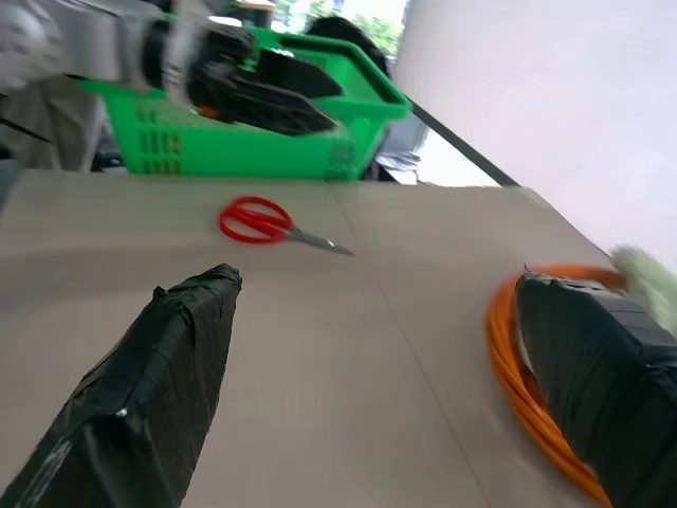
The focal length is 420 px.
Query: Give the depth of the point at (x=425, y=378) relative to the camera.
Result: 0.37 metres
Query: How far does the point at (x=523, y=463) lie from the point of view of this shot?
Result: 0.32 metres
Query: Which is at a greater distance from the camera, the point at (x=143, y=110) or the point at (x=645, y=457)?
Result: The point at (x=143, y=110)
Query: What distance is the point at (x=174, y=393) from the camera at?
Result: 0.06 metres
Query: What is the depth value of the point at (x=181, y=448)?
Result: 0.07 metres
